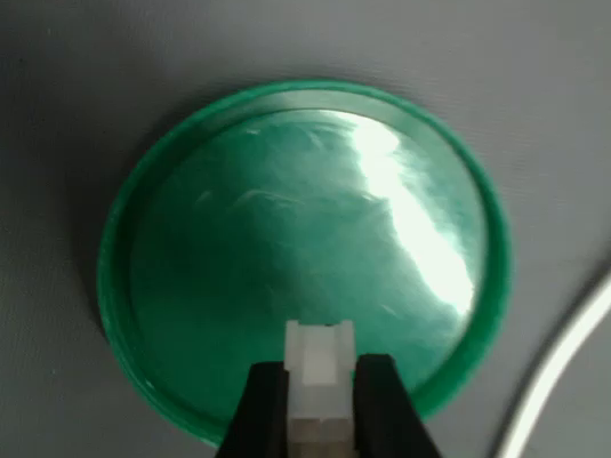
What's the depth of point column 370, row 320 in this frame? Answer in millimeters. Reply in plain English.
Depth: 152mm.
How far is point column 63, row 213 located from point column 248, row 426? Answer in millimeters. Reply in plain English.
It comes to 70mm.
Estimate the camera's range to point column 248, row 426. Answer in millimeters. Reply in plain English.
It's roughly 93mm from the lens.
From the camera, how far is point column 458, row 328? Answer in millimeters. Reply in plain English.
Approximately 154mm.
how far away is point column 174, row 426 from the camera in this shot
Answer in millimeters. Reply in plain English.
About 161mm.
distance camera point column 458, row 192
Answer in millimeters. Reply in plain English.
Looks like 144mm.
How far does the camera sit from point column 63, row 213? Answer in millimeters. Reply in plain English.
I'd estimate 141mm.
